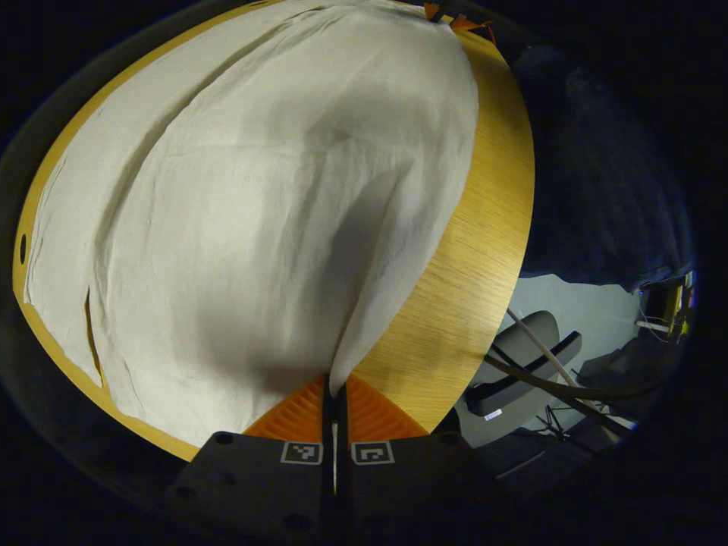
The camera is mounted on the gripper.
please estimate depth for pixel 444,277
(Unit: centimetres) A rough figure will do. Pixel 444,277 sits about 16 centimetres away.
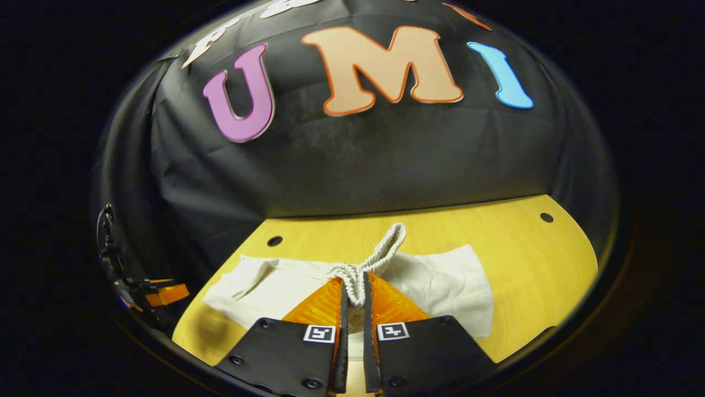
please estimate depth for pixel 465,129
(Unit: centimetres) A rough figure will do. Pixel 465,129 sits about 30 centimetres away.
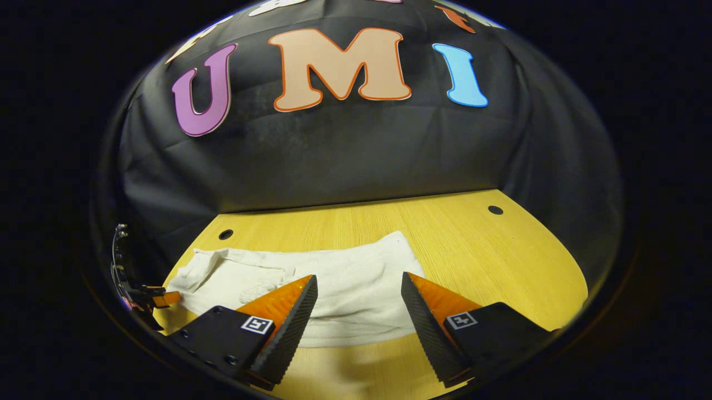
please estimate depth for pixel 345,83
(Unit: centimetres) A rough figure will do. Pixel 345,83 sits about 32 centimetres away.
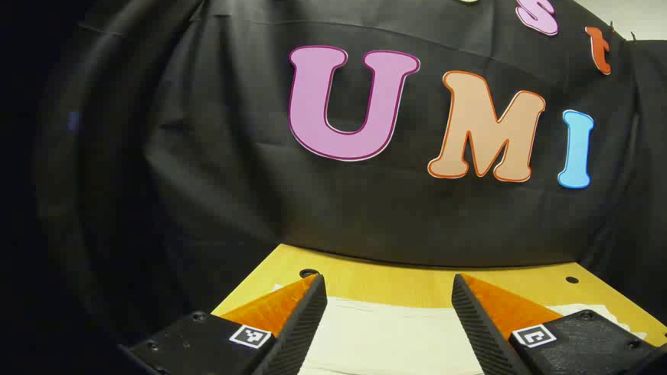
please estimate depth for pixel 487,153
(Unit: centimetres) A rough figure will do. Pixel 487,153 sits about 45 centimetres away.
